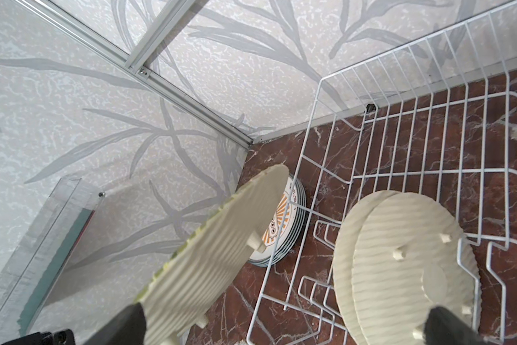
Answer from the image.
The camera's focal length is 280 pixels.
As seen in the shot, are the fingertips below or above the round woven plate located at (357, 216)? below
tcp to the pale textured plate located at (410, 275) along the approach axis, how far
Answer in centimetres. ~14.4 centimetres
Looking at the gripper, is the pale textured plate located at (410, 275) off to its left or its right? right
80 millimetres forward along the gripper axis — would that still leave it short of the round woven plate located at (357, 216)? yep
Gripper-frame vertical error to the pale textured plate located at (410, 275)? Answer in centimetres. 14.0 centimetres down
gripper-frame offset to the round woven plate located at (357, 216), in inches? 3.2 inches right, then 4.3 inches down, then 7.6 inches forward
